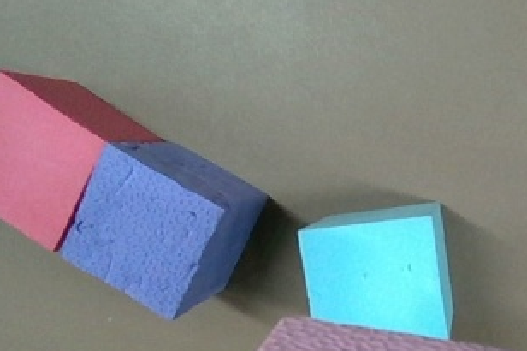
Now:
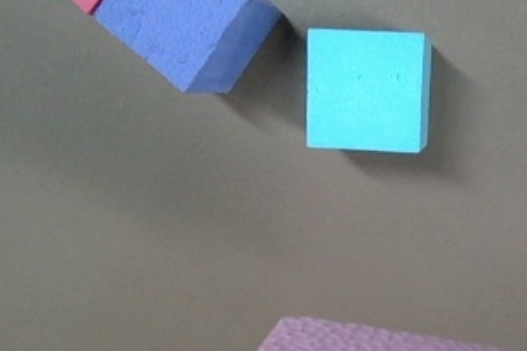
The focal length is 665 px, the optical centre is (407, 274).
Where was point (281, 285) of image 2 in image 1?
out of view
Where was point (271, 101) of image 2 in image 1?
[271, 290]
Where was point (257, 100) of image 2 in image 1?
[255, 290]
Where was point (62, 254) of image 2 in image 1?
out of view
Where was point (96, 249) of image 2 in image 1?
out of view
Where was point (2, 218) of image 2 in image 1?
out of view
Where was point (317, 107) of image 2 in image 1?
[322, 315]
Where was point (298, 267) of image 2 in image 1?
out of view
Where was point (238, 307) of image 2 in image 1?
out of view
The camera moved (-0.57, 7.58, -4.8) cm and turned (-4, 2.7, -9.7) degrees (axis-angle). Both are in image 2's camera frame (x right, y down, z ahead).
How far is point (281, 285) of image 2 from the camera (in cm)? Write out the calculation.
Same point in image 1: out of view, so can't triangulate
Estimated depth ≈ 43.0 cm
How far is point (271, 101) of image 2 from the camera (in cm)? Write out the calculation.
Same point in image 1: (271, 290)
Lens distortion: small
Corrected for the turn = (271, 290) rotated by (4, -2.7, 9.7) degrees = (241, 218)
Shift in y = 218 - 101 = 117 px
Pixels from centre = 218 - 274 = -56 px
Depth = (focal length · move down - pixels from centre · move ahead) / shift = (665 · 7.58 - (-56) · (-4.8)) / 117 = (5040.7 - 268.8) / 117 = 4771.9 / 117 = 40.8 cm
